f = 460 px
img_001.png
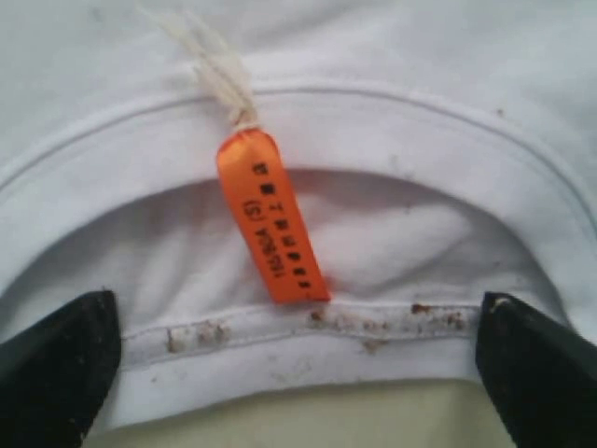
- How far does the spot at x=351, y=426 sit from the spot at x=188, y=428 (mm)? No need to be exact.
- About 49 mm
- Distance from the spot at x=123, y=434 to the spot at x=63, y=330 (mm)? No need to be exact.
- About 58 mm
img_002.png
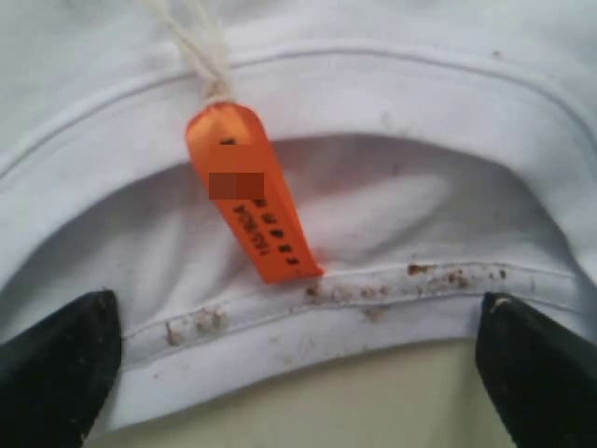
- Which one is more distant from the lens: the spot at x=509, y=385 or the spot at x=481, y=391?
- The spot at x=481, y=391
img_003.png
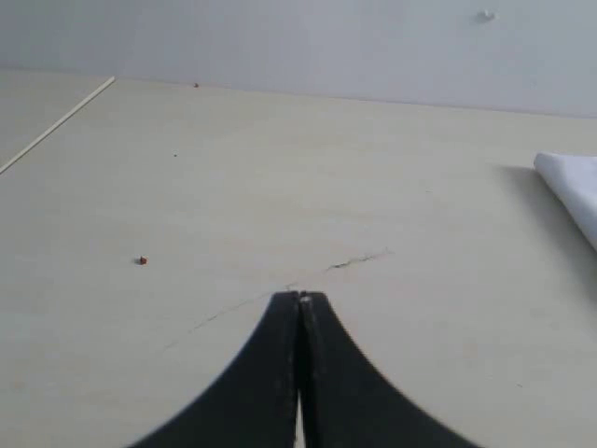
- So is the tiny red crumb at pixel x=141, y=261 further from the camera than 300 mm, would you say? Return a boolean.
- True
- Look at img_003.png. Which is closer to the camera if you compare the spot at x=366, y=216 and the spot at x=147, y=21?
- The spot at x=366, y=216
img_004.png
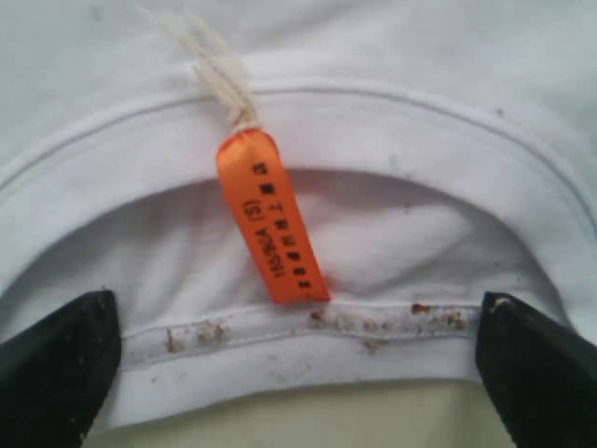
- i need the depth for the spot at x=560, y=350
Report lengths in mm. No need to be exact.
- About 88 mm
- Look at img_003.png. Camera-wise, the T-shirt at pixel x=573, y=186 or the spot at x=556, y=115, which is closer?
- The T-shirt at pixel x=573, y=186
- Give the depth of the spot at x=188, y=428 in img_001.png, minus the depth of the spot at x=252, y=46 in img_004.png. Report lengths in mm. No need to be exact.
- 34 mm
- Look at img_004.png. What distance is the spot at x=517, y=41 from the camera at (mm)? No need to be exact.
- About 104 mm
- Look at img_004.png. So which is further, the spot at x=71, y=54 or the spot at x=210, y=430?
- The spot at x=210, y=430
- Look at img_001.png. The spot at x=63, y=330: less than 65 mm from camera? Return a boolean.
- False
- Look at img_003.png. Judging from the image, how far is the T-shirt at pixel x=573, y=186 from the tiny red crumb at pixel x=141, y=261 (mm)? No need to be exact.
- About 410 mm
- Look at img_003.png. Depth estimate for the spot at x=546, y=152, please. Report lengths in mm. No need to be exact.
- About 556 mm
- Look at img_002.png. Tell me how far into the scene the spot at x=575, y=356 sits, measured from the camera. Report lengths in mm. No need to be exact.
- About 85 mm
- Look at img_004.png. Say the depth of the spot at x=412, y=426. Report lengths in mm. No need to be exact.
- About 142 mm
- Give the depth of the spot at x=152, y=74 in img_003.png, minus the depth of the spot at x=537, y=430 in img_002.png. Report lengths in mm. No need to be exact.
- 606 mm
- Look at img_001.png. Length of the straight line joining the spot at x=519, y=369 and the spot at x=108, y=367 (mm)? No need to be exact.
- About 95 mm
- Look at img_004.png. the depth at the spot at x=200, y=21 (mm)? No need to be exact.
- About 99 mm
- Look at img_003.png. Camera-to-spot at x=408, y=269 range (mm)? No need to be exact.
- About 384 mm
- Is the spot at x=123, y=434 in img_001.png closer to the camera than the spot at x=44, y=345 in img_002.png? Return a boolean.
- False
